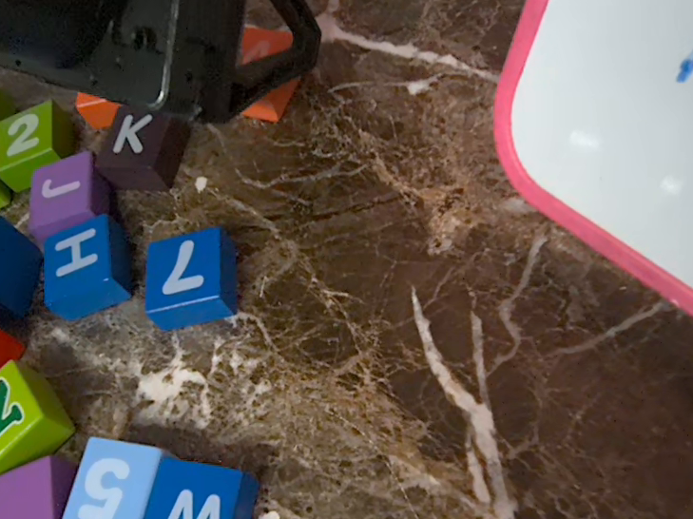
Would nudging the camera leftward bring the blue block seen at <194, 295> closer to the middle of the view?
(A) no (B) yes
B

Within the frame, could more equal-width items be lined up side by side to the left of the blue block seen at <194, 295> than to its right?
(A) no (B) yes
A

